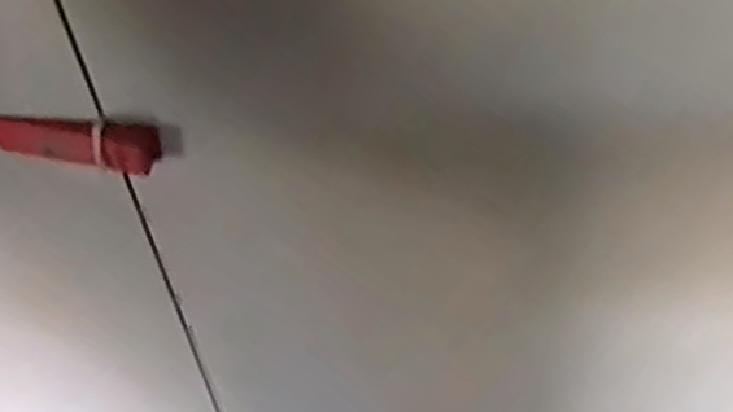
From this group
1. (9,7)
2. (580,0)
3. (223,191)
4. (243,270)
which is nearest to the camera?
(9,7)

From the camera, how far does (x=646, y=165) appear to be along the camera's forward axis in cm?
43.3

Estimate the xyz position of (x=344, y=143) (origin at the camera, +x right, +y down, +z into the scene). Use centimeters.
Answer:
(-1.2, -3.6, 44.3)

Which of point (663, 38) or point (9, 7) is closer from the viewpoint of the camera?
point (9, 7)

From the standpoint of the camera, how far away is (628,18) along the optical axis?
0.392m

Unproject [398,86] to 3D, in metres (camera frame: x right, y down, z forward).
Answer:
(0.019, -0.066, 0.424)

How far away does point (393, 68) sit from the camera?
41.8 cm

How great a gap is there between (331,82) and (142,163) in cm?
11.0

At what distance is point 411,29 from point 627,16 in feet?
0.367

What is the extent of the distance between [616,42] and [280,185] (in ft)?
0.671

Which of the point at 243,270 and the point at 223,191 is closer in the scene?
the point at 223,191

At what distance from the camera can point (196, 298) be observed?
49.2cm

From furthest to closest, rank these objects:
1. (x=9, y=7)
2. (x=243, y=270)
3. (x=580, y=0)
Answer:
(x=243, y=270) → (x=580, y=0) → (x=9, y=7)

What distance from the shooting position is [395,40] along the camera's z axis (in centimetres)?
40.9

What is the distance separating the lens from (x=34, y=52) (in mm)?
380

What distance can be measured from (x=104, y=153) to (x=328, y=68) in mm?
123

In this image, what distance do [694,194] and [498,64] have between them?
13.7cm

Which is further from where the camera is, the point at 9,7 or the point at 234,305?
the point at 234,305

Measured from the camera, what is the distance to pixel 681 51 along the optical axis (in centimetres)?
39.5

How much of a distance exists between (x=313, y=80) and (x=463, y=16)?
8.7 centimetres

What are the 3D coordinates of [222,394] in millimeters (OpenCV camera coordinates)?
(-105, 139, 554)

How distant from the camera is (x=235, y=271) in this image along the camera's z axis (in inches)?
19.07

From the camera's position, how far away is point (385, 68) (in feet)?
1.368
